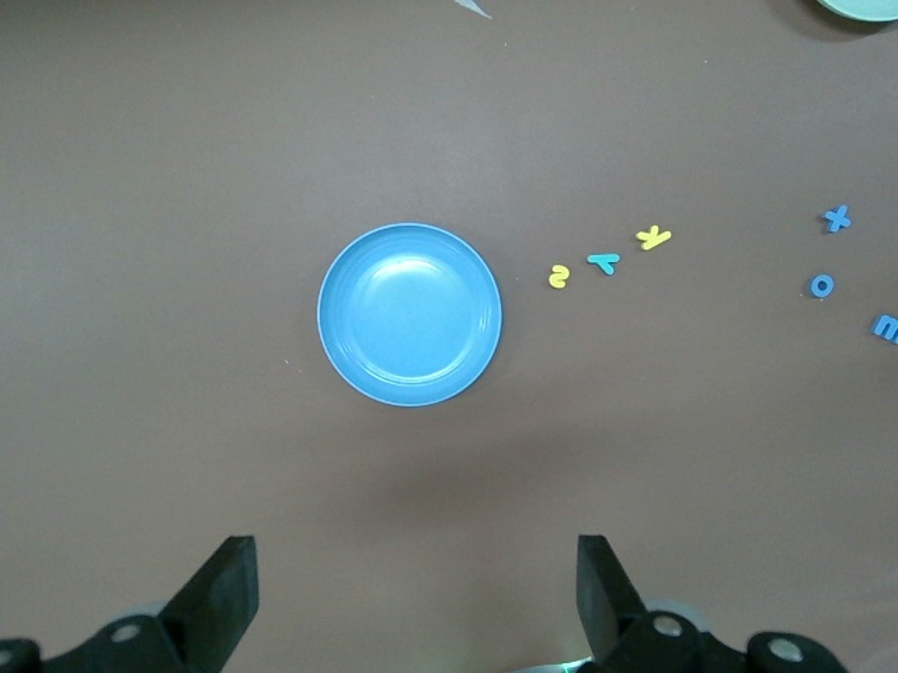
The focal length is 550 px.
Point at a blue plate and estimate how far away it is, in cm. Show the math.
Position in the image: (409, 314)
Edges: (317, 314), (503, 314)
Apparent span = 503 - 317 = 186 px
Actual span: about 19.9 cm
Distance = focal length * actual span / apparent span = 550 * 19.9 / 186 = 58.8 cm
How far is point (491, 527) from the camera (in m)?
0.642
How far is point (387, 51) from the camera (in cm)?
56.9
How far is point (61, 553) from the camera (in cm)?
64.1
